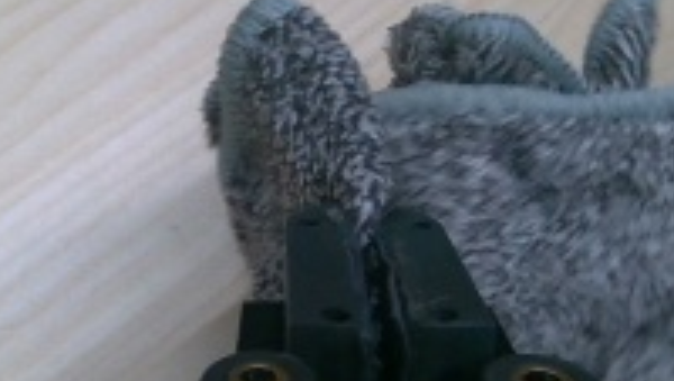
<question>how far is it the spot at [577, 187] to the spot at [449, 112]
I need it in mm.</question>
<answer>26</answer>
<question>Could you estimate how far the spot at [577, 187] is from the camera, in mm?</question>
<answer>133</answer>
<question>Not the pixel distance, the real one: how far is the spot at [365, 119] from the spot at [119, 150], in mm?</question>
<answer>96</answer>
<question>Find which of the spot at [449, 112] and the spot at [534, 18] lies farther from the camera.</question>
<answer>spot at [534, 18]</answer>
<question>Camera-to-spot at [119, 150] range, in mm?</question>
<answer>193</answer>
<question>How far into the scene is the spot at [365, 119], counting from the camera, in mm?</question>
<answer>120</answer>
<question>The spot at [328, 281] is how far from the camera, in mm?</question>
<answer>88</answer>
